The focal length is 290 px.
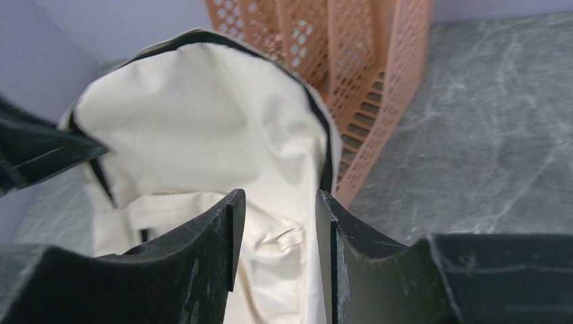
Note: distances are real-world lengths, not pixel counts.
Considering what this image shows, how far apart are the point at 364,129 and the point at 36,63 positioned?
2.598 feet

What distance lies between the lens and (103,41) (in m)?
0.772

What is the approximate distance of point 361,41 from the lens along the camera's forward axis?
438 mm

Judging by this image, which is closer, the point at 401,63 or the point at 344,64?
the point at 401,63

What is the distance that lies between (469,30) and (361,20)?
247 millimetres

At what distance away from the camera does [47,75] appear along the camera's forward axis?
72.6 centimetres

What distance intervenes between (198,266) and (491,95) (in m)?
0.530

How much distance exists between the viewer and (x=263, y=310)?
0.318 m

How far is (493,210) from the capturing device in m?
0.396

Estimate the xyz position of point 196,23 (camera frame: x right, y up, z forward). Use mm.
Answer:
(-212, 307, 651)

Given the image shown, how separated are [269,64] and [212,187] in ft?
0.538

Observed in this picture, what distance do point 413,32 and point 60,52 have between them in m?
0.856

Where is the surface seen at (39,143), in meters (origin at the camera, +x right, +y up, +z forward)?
(-0.250, 0.017, 0.287)

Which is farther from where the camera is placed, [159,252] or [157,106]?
[157,106]

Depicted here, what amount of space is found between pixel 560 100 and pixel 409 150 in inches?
8.84

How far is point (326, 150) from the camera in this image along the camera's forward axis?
256 millimetres

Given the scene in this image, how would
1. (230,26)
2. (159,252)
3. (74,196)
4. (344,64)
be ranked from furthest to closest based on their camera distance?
(74,196)
(230,26)
(344,64)
(159,252)

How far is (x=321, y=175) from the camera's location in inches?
10.17

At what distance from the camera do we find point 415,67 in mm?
438

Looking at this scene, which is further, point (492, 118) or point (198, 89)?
point (492, 118)

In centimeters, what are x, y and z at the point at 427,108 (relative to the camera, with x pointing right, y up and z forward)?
(22.5, 8.7, 48.4)

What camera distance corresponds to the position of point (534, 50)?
469 millimetres

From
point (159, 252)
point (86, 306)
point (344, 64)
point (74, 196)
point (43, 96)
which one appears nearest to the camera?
point (86, 306)
